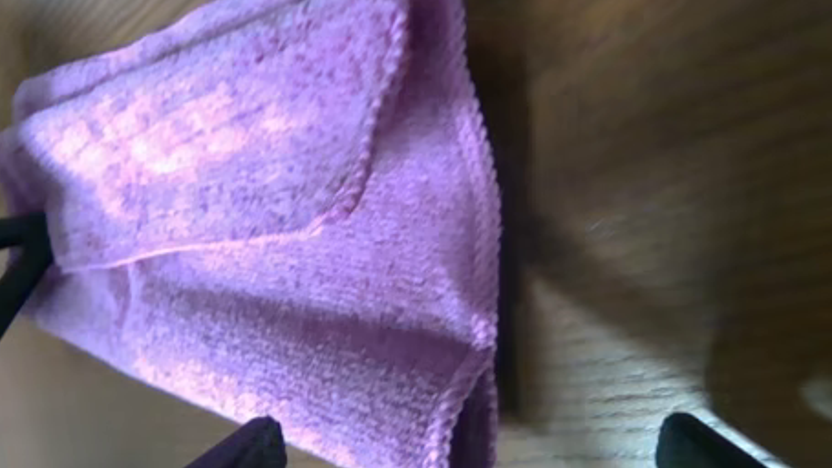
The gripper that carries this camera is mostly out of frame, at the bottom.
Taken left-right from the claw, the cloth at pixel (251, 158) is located 2.2 inches to the left.
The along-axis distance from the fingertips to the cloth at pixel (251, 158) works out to 3.2 inches.
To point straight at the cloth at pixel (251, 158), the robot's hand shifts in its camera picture up.
